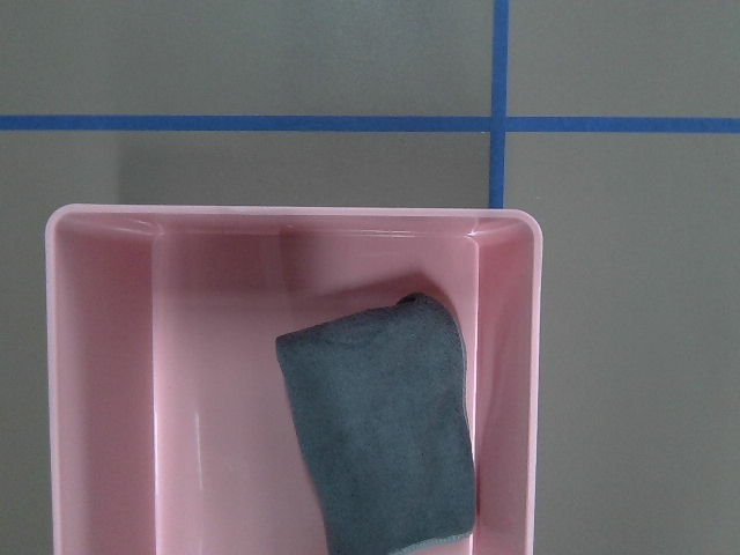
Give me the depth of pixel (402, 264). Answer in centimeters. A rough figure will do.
Relative to the camera, pixel (402, 264) sits at a depth of 37cm.
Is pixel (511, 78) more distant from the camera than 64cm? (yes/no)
no
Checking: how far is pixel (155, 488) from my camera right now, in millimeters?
The camera sees pixel (155, 488) at a depth of 374mm.
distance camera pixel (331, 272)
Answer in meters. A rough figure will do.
In camera coordinates, pixel (331, 272) has a depth of 0.37m.
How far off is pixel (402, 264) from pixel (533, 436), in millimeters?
Pixel (402, 264) lies at a distance from pixel (533, 436) of about 145mm.
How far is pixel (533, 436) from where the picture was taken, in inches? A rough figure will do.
Looking through the camera, pixel (533, 436) is about 11in away.
